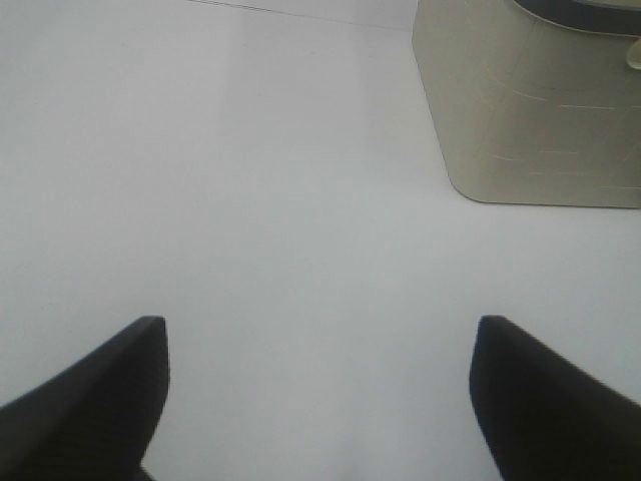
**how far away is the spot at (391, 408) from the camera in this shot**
Close to 34.5 cm.

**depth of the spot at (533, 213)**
47.3 cm, roughly.

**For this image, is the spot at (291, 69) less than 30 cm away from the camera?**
No

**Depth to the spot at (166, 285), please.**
Roughly 39.6 cm from the viewpoint.

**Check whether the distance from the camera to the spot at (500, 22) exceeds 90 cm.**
No

